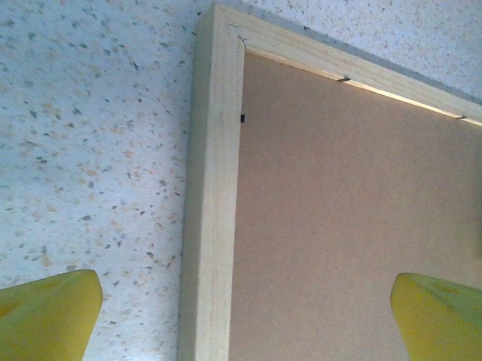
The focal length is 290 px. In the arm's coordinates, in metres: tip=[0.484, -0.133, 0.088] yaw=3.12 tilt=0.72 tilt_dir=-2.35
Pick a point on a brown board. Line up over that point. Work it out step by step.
Brown board: at (360, 180)
Going straight down, the gripper lands at: (177, 248)
Error right in the image ≈ 0.145 m
Error up in the image ≈ 0.038 m
Image right, in the arm's axes = (cos(yaw), sin(yaw)) = (cos(3.12), sin(3.12)) = (-1.000, 0.022)
Image up, in the arm's axes = (-sin(yaw), cos(yaw)) = (-0.022, -1.000)
Move = error right × image right + error up × image up = 0.145 × (-1.000, 0.022) + 0.038 × (-0.022, -1.000) = (-0.146, -0.035) m
Goal = tip + move = (0.484, -0.133) + (-0.146, -0.035) = (0.338, -0.168) m
Distance to move = √((-0.146)² + (-0.035)²) = 0.150 m
Already lined up (within 0.02 m)? 0.150 ≥ 0.02, so no
